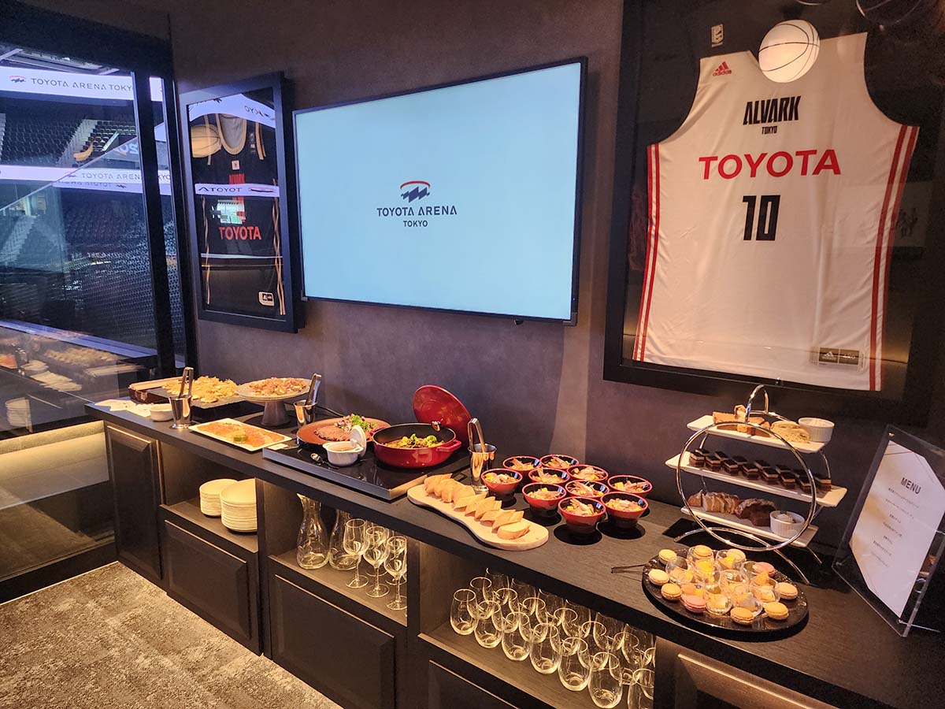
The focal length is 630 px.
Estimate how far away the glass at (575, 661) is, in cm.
154.2
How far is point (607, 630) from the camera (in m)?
1.647
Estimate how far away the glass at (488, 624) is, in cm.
169.9
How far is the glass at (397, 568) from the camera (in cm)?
185.4
